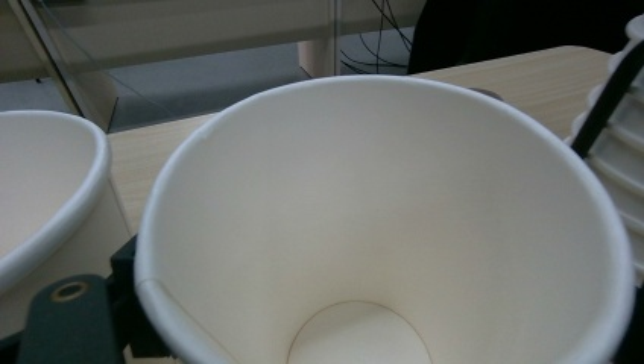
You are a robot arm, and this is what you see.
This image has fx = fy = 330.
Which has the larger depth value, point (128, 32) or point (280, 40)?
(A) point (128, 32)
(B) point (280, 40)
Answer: (B) point (280, 40)
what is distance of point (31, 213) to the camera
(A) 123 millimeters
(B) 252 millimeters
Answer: (A) 123 millimeters
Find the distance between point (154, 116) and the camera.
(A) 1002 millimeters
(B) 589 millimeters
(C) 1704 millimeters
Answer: (C) 1704 millimeters
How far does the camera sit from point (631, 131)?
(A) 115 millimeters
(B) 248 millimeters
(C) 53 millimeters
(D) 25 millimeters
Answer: (A) 115 millimeters
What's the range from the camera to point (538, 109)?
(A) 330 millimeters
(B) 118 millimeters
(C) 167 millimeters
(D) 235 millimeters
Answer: (A) 330 millimeters
